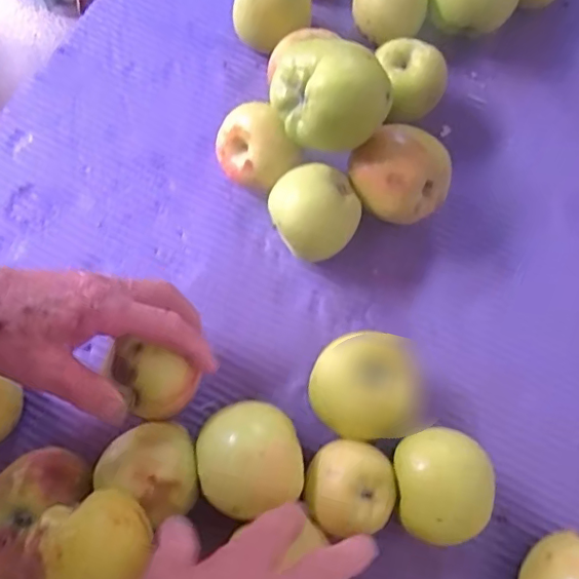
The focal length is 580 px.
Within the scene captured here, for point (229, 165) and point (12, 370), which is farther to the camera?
point (229, 165)

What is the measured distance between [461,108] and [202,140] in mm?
208

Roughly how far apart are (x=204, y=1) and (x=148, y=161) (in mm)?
156

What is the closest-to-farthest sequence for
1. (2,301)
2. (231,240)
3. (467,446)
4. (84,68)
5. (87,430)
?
(2,301) < (467,446) < (87,430) < (231,240) < (84,68)

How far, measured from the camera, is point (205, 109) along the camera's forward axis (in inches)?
18.60

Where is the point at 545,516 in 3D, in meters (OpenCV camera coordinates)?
(0.165, 0.147, 0.375)

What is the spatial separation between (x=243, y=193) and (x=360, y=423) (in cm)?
19.5

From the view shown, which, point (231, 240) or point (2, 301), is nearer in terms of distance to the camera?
point (2, 301)

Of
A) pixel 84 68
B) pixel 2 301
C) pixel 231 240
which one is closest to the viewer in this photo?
pixel 2 301

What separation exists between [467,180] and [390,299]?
11.9 centimetres

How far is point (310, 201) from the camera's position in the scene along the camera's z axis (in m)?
0.382

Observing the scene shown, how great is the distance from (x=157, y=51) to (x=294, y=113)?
17.8cm

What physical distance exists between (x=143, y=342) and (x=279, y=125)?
0.569 ft

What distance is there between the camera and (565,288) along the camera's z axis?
424 mm

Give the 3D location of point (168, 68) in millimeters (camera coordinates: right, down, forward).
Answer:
(-100, -183, 482)

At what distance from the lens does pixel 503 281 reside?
43.1 cm

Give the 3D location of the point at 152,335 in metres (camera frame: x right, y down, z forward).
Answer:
(-0.076, 0.025, 0.322)

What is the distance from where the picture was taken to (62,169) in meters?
0.448

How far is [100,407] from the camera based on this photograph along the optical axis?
324 millimetres

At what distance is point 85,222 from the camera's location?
436 mm

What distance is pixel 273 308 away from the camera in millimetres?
418

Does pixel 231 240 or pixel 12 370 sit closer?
pixel 12 370

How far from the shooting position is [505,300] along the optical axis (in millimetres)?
426
